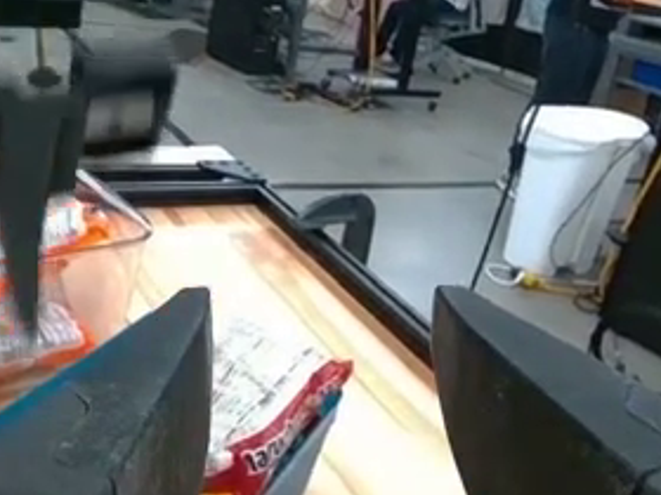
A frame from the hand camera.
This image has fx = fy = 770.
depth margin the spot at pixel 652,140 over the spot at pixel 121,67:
2.45 m
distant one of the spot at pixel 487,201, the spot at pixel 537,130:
The spot at pixel 487,201
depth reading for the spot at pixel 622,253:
2.34 m
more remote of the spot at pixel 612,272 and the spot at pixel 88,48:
The spot at pixel 612,272
